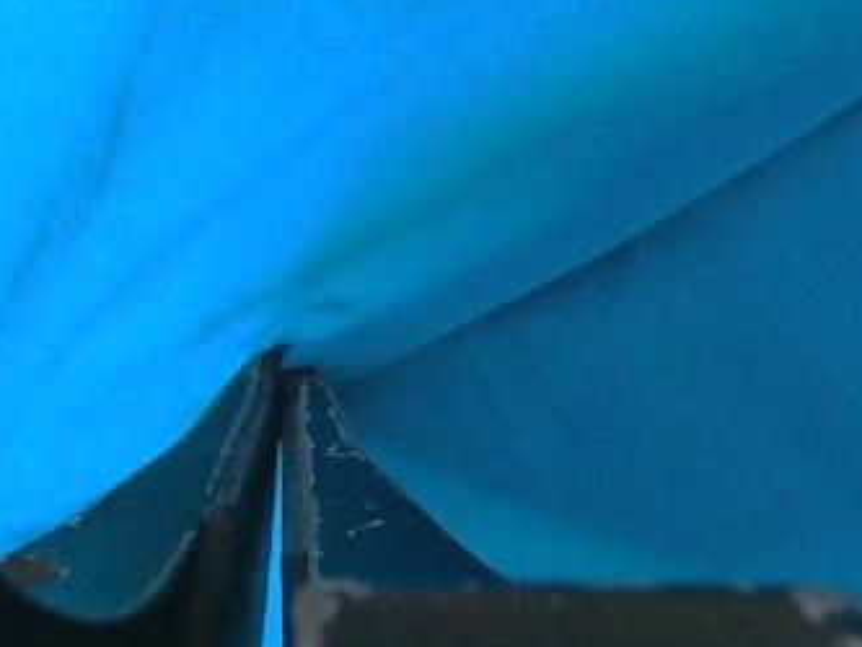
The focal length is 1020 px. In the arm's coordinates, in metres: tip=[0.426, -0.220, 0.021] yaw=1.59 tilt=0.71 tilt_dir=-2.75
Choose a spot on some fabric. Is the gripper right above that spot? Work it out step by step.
Fabric: pixel (614, 47)
Going straight down, the gripper lands at: (282, 385)
Gap right in the picture: about 0.044 m
Gap up in the picture: about 0.049 m
Picture right, in the arm's axes = (cos(yaw), sin(yaw)) = (cos(1.59), sin(1.59)) = (-0.019, 1.000)
Picture up, in the arm's axes = (-sin(yaw), cos(yaw)) = (-1.000, -0.019)
Move = gap right * picture right + gap up * picture up = 0.044 * (-0.019, 1.000) + 0.049 * (-1.000, -0.019) = (-0.050, 0.043) m
Goal = tip + move = (0.426, -0.220) + (-0.050, 0.043) = (0.376, -0.177) m
Distance to move = sqrt((-0.050)^2 + 0.043^2) = 0.066 m
Lined up (within 0.02 m)? 0.066 >= 0.02, so no
